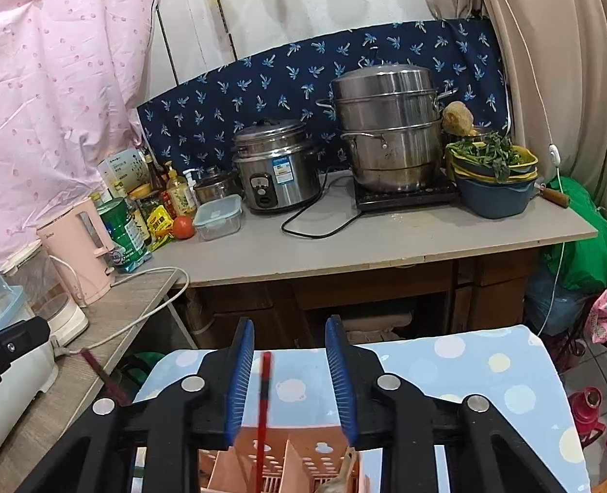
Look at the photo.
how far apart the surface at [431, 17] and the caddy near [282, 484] 54.2 inches.
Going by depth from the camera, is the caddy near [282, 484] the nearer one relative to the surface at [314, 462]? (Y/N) Y.
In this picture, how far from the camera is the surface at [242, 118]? 41.5 inches.
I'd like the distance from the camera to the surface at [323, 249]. 26.7 inches.
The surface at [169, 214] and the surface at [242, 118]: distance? 17.9 inches.
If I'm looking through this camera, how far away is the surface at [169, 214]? 39.8 inches.
